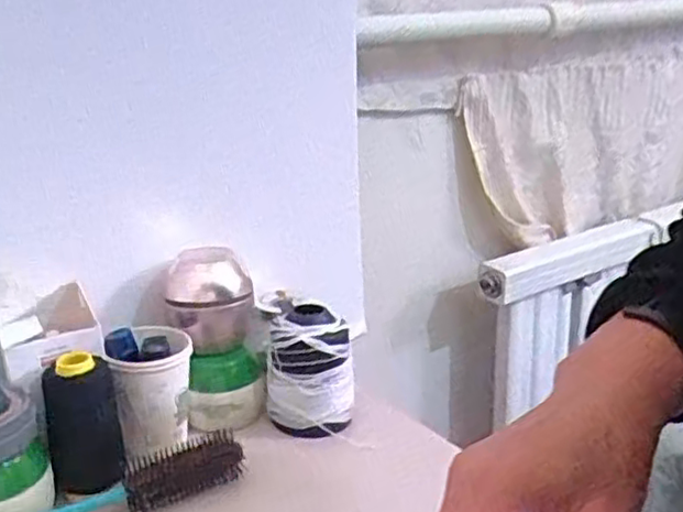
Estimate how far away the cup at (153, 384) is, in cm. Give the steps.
Opposite edges: (147, 325), (147, 455)
Physical size ≈ 10.7 cm
Apparent size = 455 - 325 = 130 px
Focal length ≈ 730 px
Depth = focal length * physical size / apparent size = 730 * 10.7 / 130 = 60.1 cm
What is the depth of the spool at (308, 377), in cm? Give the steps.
Opposite edges: (306, 300), (312, 438)
Physical size ≈ 11.4 cm
Apparent size = sqrt((312 - 306)^2 + (438 - 300)^2) = 138 px
Depth = focal length * physical size / apparent size = 730 * 11.4 / 138 = 60.3 cm
